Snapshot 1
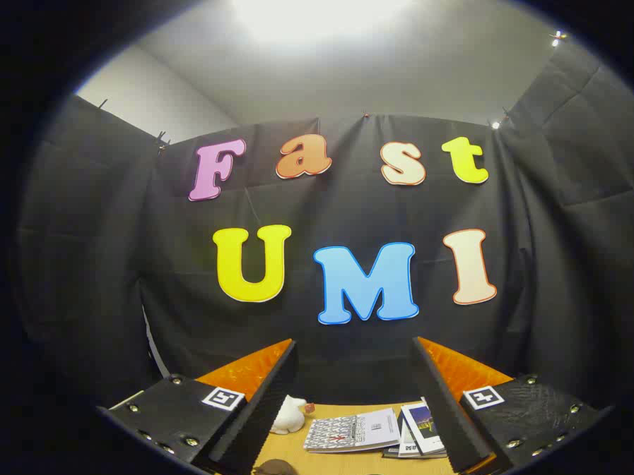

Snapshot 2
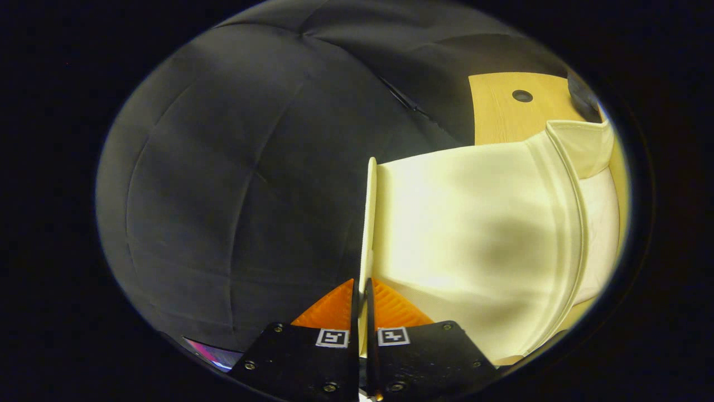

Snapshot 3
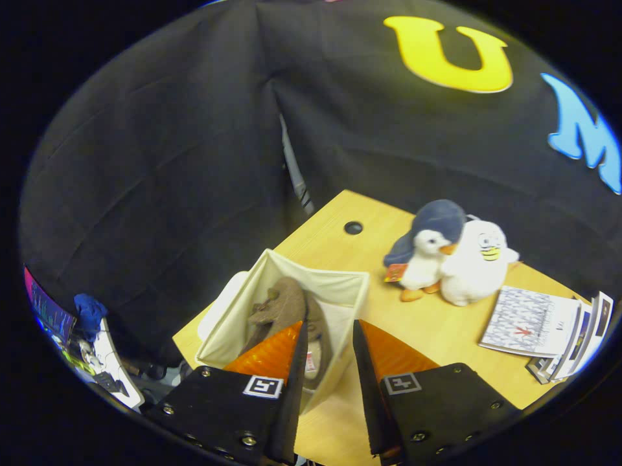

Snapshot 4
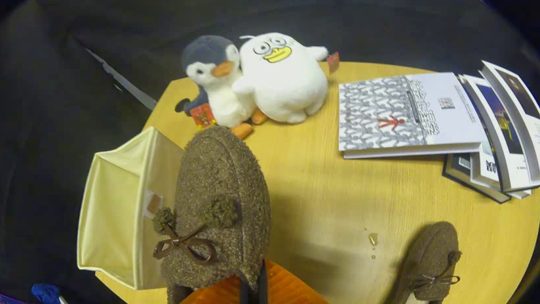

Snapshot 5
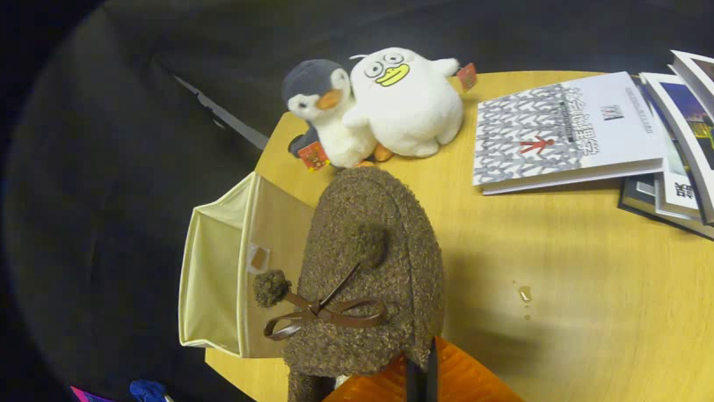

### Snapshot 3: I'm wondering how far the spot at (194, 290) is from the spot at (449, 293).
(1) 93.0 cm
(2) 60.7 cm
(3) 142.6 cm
(1)

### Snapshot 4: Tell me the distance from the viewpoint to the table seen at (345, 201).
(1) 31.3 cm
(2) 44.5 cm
(1)

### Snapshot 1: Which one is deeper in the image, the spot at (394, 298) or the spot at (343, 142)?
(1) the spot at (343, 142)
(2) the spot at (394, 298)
(1)

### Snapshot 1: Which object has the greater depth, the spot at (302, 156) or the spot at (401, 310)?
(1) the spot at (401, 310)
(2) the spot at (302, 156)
(2)

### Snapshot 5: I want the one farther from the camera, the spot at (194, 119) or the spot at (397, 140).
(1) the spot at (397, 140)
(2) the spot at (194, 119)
(2)

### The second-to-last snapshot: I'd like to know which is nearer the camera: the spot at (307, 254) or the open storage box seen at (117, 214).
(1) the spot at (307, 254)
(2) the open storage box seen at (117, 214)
(1)

